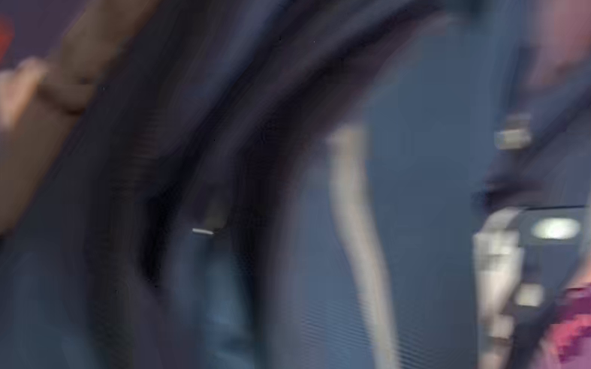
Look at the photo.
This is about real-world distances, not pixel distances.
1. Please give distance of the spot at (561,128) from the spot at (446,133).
12.6 centimetres
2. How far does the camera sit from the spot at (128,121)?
11.6 centimetres
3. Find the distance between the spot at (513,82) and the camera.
25.2 centimetres
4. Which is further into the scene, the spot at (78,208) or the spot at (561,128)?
the spot at (561,128)
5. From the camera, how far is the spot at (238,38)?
12.8 centimetres
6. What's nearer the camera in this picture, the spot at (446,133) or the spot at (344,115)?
the spot at (344,115)
